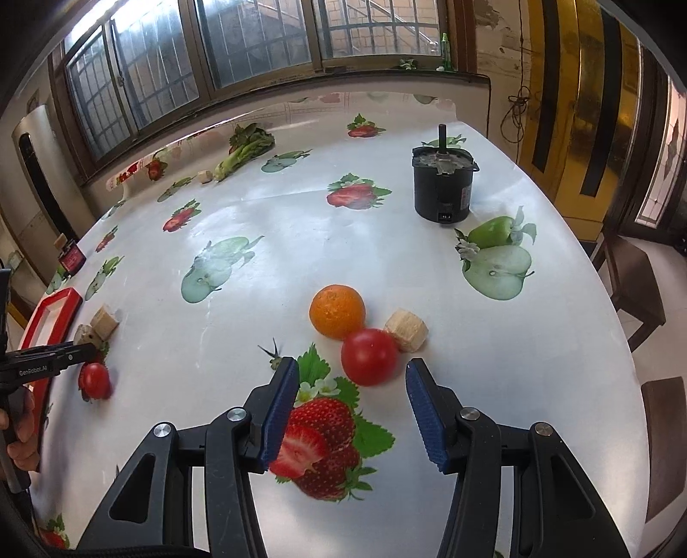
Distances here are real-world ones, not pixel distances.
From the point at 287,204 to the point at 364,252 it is 13.5 cm.
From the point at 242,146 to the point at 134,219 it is 27.3 cm.
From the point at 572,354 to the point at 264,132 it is 59.9 cm.
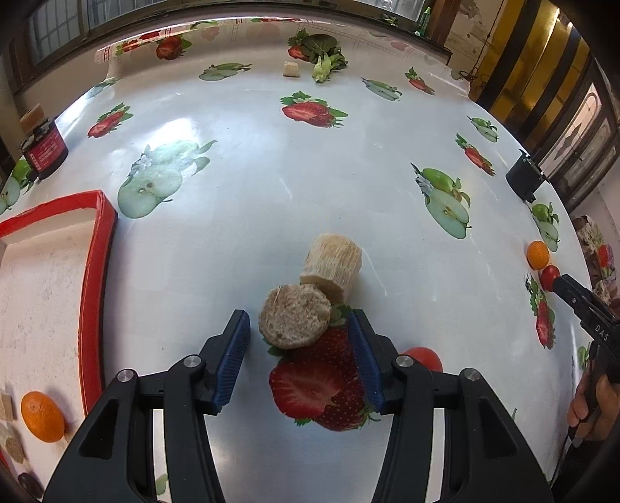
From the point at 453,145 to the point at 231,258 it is 33.8 cm.
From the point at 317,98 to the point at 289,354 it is 28.9 cm.
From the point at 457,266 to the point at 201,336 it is 19.3 cm.
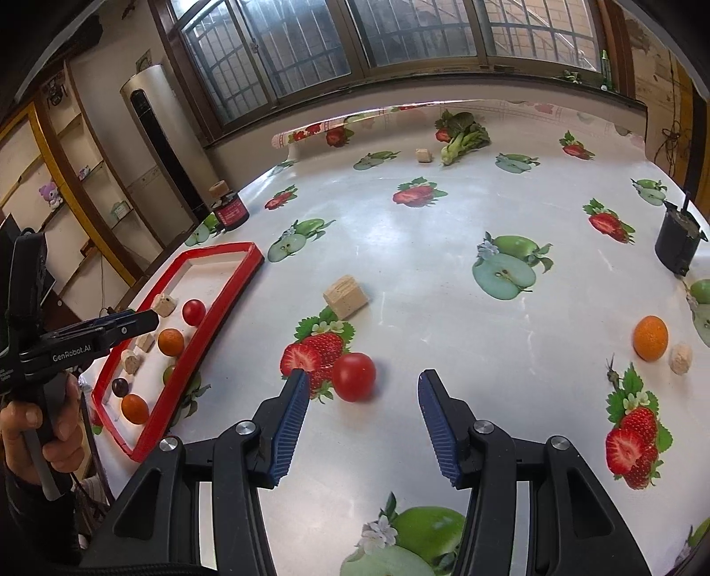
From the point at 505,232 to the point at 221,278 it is 36.7 cm.
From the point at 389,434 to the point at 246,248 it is 29.3 cm.
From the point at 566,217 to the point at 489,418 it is 25.8 cm.
